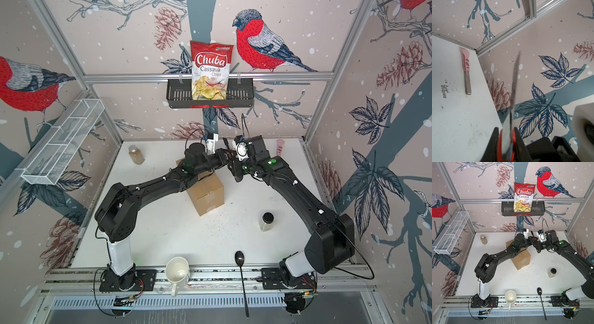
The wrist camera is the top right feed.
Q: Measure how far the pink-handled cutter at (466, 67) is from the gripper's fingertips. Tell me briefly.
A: Estimated at 16.2 inches.
